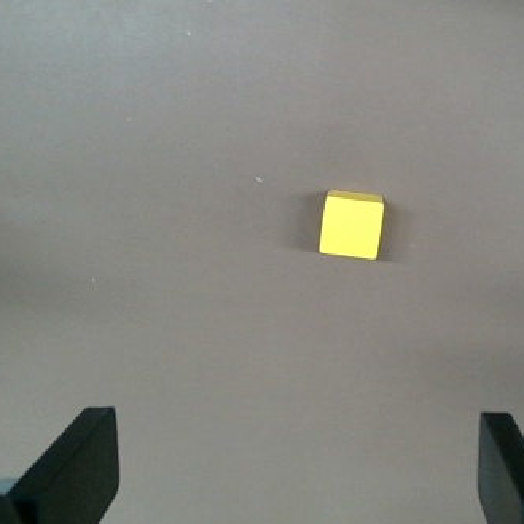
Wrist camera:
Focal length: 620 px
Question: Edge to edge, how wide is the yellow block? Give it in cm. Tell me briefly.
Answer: Probably around 5.4 centimeters.

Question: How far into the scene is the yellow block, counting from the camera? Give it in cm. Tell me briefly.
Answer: Depth: 52.2 centimeters.

